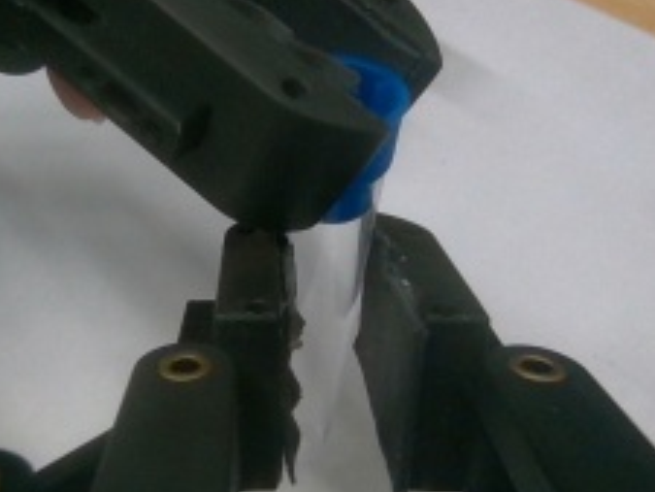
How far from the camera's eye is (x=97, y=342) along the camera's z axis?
0.753ft

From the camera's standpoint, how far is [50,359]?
223mm

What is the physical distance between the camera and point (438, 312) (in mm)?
81

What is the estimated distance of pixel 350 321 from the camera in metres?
0.10

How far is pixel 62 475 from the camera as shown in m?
0.06

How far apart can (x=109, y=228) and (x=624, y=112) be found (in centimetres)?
26.6

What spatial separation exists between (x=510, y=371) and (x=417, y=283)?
1.8cm

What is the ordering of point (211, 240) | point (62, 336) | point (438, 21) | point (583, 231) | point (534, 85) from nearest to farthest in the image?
point (62, 336) < point (211, 240) < point (583, 231) < point (534, 85) < point (438, 21)

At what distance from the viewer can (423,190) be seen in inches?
11.57

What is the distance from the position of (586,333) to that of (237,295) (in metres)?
0.21

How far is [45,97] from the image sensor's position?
315mm

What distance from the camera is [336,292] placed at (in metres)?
0.10

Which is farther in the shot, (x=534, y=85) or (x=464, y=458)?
(x=534, y=85)

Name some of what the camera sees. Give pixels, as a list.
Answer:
- clear tube (330, 310)

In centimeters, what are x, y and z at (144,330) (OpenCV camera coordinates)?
(-7.0, 3.2, 23.5)

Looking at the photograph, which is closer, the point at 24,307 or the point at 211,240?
the point at 24,307

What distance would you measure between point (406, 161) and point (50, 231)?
16.5cm

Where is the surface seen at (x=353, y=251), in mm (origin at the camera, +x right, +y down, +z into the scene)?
(4, 1, 96)
